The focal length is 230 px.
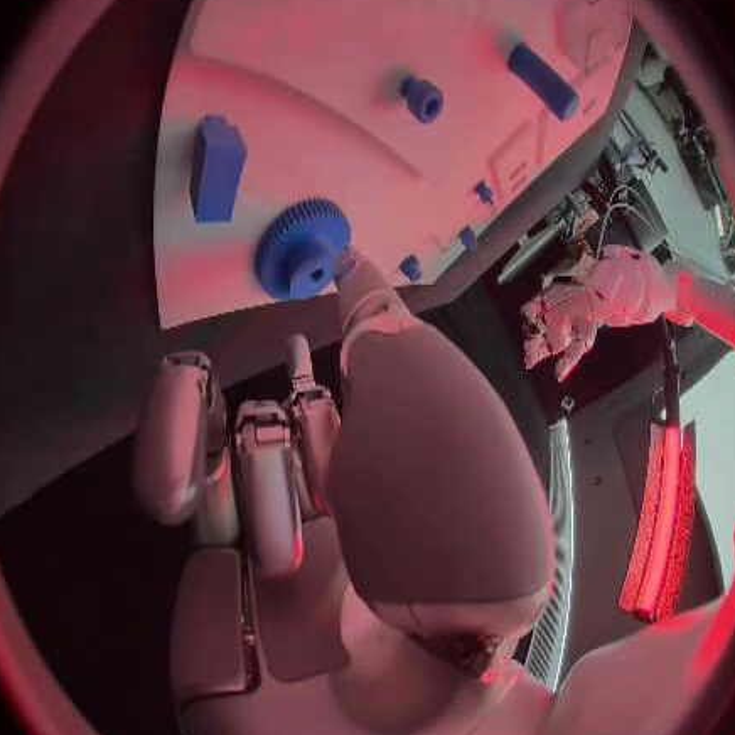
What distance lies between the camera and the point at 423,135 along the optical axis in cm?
10.2

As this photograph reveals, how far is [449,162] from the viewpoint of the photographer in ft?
0.445

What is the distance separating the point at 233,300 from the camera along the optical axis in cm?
13.1

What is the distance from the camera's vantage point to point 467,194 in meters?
0.194

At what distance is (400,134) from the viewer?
0.283 feet

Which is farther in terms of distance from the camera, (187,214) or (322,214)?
(322,214)

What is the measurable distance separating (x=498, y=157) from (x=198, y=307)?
0.826 ft

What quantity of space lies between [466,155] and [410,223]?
6.7 cm

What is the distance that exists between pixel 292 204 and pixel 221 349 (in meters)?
0.119

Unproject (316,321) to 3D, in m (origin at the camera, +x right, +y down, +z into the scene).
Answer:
(-0.057, -0.041, 0.247)

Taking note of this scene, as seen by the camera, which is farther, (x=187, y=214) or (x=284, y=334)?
(x=284, y=334)

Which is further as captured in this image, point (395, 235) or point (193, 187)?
point (395, 235)

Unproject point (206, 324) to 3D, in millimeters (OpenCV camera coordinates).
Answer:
(-109, -24, 130)

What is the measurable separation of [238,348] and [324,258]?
0.388ft

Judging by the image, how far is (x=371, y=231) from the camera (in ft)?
0.541

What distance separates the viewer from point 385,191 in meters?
0.133

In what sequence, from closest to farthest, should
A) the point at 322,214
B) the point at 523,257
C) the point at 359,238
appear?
the point at 322,214
the point at 359,238
the point at 523,257

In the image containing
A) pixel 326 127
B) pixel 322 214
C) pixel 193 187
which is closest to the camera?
pixel 193 187

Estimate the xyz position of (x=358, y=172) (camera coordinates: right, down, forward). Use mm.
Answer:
(-5, -86, 109)

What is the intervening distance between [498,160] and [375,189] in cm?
12.9

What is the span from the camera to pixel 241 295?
5.24 inches

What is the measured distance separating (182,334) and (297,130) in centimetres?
12.2

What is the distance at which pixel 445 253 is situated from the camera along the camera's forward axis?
0.303m
